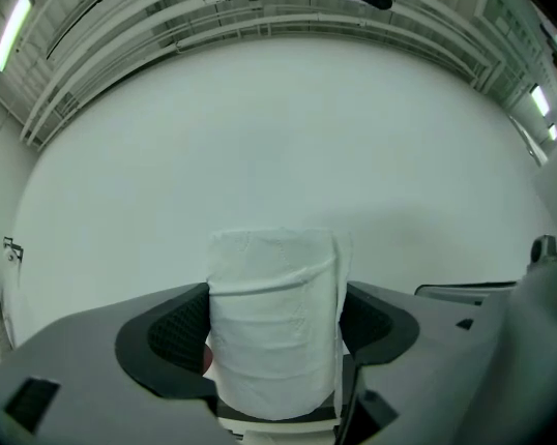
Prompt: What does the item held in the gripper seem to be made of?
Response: It seems to be made of soft white cloth or a similar fabric-like material.

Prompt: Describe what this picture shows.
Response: A grey and black gripper holds a folded or rolled white bundle in front of a large plain pale surface, with a ceiling of pipes and beams and bright lights above.

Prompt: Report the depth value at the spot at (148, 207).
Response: 10.4 inches.

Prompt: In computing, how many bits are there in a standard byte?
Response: Eight bits

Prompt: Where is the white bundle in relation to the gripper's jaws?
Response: The white bundle is between the two grey and black jaws of the gripper.

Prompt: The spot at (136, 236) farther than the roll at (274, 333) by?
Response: 6.2 inches.

